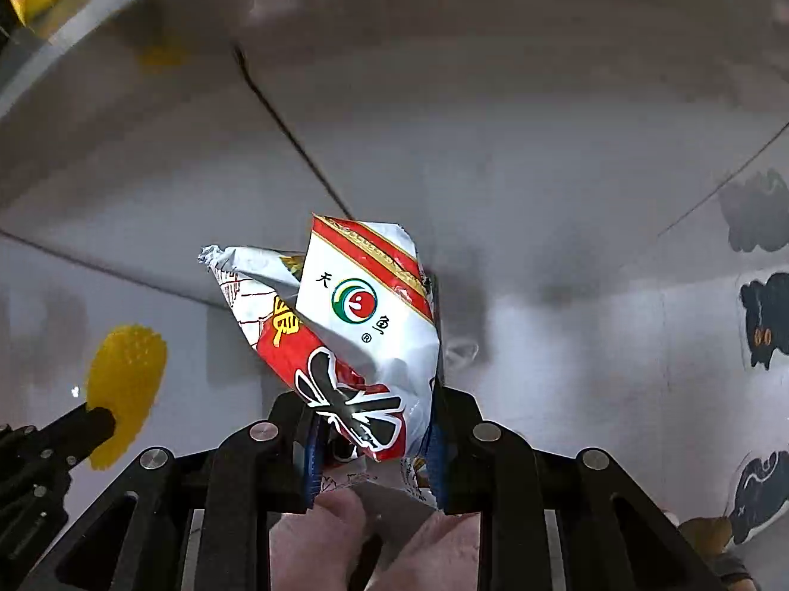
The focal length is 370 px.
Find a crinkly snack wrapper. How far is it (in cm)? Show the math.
Pixel: (340, 319)
Endpoints: (268, 363), (432, 316)
Size in pixels = sqrt((432 - 268)^2 + (363 - 316)^2) = 171 px
True size ≈ 4.1 cm
Distance = focal length * true size / size in pixels = 370 * 4.1 / 171 = 8.9 cm
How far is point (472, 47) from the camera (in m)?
0.12
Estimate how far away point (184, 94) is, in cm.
13.4
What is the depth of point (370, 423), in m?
0.08
